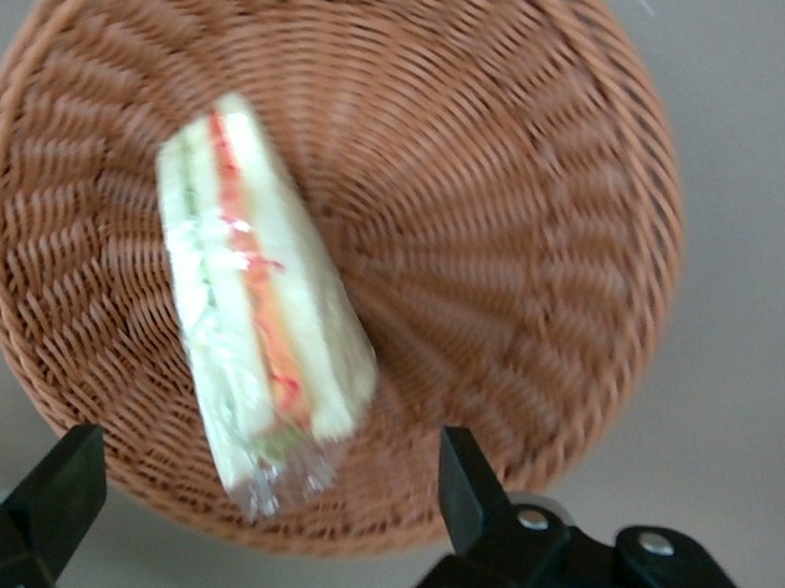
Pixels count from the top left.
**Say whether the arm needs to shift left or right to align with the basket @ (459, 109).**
Right.

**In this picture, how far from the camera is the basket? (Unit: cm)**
25.4 centimeters.

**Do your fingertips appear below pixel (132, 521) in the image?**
No.

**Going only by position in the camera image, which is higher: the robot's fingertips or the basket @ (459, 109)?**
The basket @ (459, 109).

